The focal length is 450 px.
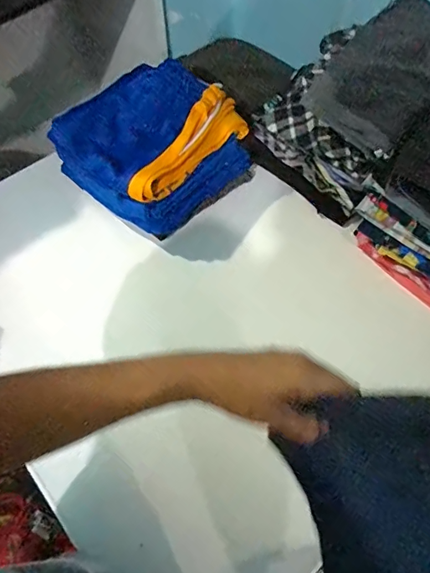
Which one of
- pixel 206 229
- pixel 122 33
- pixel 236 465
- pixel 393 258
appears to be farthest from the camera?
pixel 122 33

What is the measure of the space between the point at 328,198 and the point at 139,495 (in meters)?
0.54

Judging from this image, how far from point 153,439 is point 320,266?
0.41m

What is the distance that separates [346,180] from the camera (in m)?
0.70

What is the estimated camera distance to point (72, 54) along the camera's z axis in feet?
3.19

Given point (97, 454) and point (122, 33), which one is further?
point (122, 33)

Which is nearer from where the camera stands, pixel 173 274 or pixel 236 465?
pixel 236 465

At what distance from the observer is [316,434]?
33.3 centimetres

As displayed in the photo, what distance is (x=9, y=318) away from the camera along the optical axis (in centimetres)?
66.5

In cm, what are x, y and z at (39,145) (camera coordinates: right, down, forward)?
(-47.0, -37.8, 119.3)

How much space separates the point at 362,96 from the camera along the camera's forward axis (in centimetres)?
58.8

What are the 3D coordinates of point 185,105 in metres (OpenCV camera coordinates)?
(-0.047, -0.286, 0.705)

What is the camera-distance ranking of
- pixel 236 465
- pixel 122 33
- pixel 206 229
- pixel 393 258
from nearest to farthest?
pixel 236 465 < pixel 393 258 < pixel 206 229 < pixel 122 33

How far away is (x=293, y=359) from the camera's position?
1.114ft

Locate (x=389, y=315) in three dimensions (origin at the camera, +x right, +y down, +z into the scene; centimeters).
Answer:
(30.4, 5.0, 77.6)

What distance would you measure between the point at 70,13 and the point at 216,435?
833 mm

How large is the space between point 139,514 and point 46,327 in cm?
29.4

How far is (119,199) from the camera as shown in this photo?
67.5 centimetres

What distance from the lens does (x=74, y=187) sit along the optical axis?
84.2cm

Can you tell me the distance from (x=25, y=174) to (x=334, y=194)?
562 millimetres

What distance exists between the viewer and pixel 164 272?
71.7 cm

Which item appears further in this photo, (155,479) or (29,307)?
(29,307)

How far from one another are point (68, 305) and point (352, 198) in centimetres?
47.9
